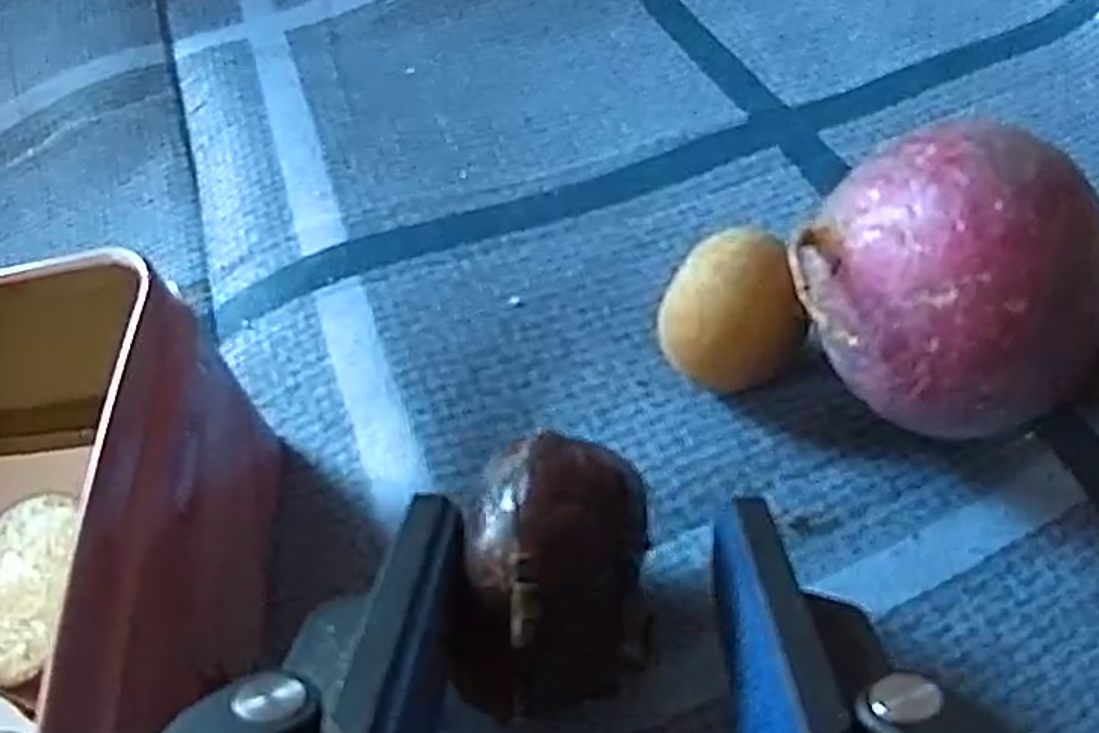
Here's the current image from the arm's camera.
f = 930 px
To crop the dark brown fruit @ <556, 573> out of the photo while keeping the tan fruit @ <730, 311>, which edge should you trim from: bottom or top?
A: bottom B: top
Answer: A
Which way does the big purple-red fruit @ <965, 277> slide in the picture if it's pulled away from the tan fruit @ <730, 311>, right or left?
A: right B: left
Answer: A
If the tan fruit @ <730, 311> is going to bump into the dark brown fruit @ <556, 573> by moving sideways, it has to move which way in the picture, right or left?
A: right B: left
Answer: B
